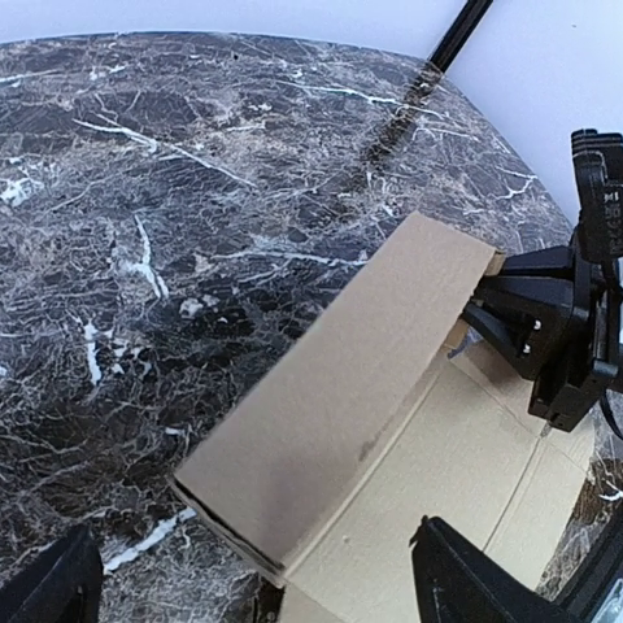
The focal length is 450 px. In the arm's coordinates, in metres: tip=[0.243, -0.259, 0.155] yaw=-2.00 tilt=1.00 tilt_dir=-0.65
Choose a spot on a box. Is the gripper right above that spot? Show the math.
Box: at (370, 434)
Spot straight below the gripper: (173, 552)
Offset right in the picture ≈ 0.052 m
Offset up in the picture ≈ 0.039 m
Picture right, in the arm's axes = (cos(yaw), sin(yaw)) = (cos(-2.00), sin(-2.00)) = (-0.416, -0.909)
Picture up, in the arm's axes = (-sin(yaw), cos(yaw)) = (0.909, -0.416)
Move = offset right × picture right + offset up × picture up = 0.052 × (-0.416, -0.909) + 0.039 × (0.909, -0.416) = (0.014, -0.063) m
New position = tip + move = (0.243, -0.259) + (0.014, -0.063) = (0.257, -0.322) m
Distance to move = √(0.014² + (-0.063)²) = 0.065 m
Lined up (within 0.02 m)? 0.065 ≥ 0.02, so no
